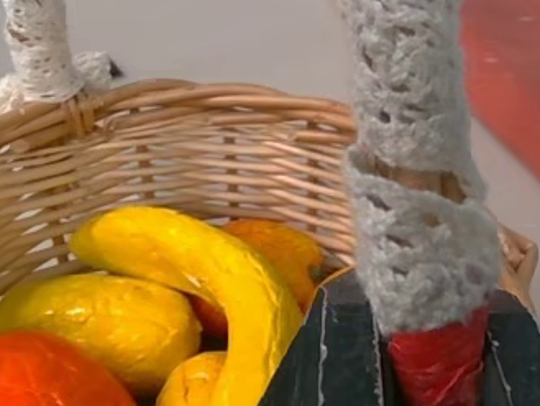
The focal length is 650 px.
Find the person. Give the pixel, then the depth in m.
I don't see a person.
How far does the camera sit from the point at (x=155, y=199), in m? No need to be exact.
I'd say 0.27 m.
The banana at pixel (x=255, y=321) vs the point at (x=384, y=140), which is nearer the lens?
The point at (x=384, y=140).
